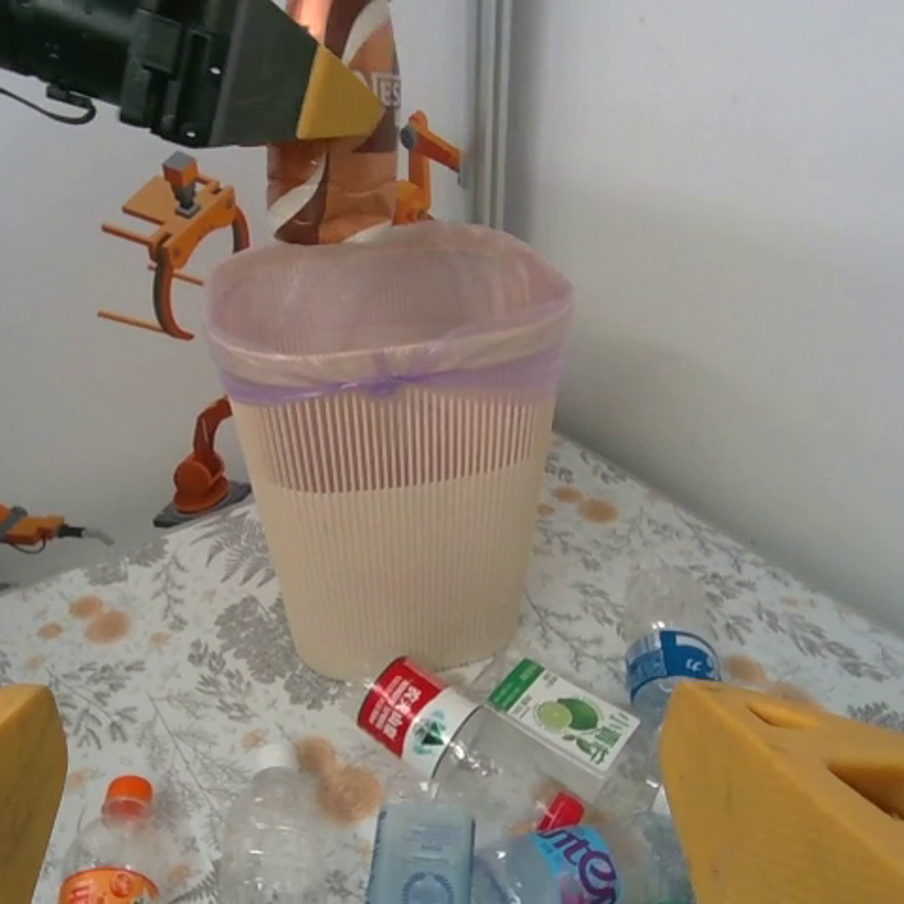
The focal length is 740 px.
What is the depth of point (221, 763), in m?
0.548
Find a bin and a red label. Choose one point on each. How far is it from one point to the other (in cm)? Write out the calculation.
Bin: at (394, 492), depth ~ 48.8 cm
Red label: at (403, 705), depth ~ 50.0 cm
Offset across the image ~ 14.5 cm
Depth offset = 50.0 - 48.8 = 1.2 cm
Total distance = sqrt(offset across the image**2 + depth offset**2) = sqrt(14.5**2 + 1.2**2) = 14.5 cm
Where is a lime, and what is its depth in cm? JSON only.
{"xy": [564, 716], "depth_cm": 51.5}
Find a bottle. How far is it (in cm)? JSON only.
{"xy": [334, 161], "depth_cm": 32.7}
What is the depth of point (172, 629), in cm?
67.0
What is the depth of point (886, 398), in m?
0.605
